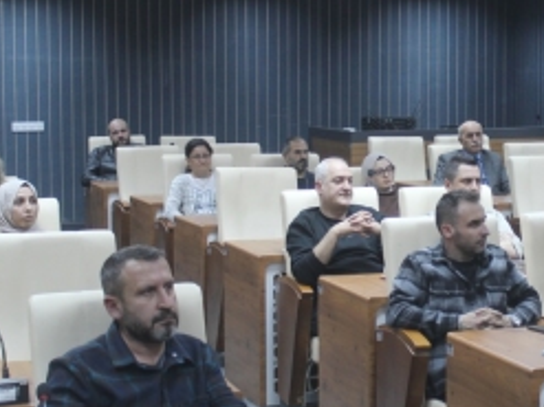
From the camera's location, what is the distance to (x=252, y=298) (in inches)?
280

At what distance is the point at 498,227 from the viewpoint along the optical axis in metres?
6.55

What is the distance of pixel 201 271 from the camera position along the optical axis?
8500 millimetres

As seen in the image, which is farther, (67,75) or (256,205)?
(67,75)

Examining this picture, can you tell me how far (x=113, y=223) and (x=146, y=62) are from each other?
5331 millimetres

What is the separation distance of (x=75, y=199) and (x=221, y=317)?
8.40 meters

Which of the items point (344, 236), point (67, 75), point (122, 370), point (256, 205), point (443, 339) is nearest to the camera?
point (122, 370)

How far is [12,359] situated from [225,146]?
24.3 feet

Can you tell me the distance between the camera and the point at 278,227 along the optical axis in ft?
26.6

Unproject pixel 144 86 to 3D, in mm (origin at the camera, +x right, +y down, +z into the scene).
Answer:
(-1442, -1327, 16606)

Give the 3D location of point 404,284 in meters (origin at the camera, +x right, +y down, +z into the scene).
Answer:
(0.50, 0.31, 5.40)

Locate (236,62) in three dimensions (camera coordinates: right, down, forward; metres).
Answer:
(-0.40, -1.64, 16.86)

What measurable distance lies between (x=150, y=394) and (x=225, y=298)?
3863 millimetres

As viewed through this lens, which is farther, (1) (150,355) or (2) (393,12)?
(2) (393,12)

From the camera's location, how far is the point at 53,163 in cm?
1628

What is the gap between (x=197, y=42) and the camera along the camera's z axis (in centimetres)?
1674

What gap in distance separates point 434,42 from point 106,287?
13.9 meters

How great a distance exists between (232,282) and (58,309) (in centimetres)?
346

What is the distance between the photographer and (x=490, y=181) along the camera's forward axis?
1164 centimetres

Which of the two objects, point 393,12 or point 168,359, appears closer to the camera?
point 168,359

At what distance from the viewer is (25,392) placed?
432 centimetres

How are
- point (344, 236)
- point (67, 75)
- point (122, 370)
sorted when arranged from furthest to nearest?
point (67, 75) > point (344, 236) > point (122, 370)

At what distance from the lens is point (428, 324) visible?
5.28 m
